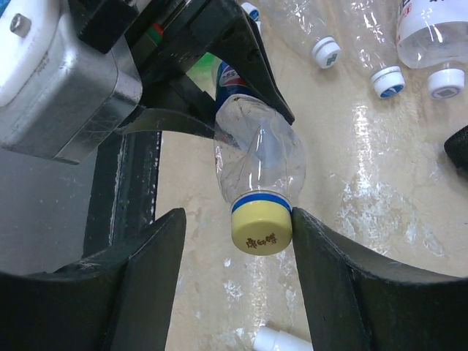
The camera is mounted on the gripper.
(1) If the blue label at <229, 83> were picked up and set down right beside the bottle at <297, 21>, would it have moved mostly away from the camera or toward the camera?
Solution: away from the camera
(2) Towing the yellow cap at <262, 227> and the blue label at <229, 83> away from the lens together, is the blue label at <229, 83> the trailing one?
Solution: no
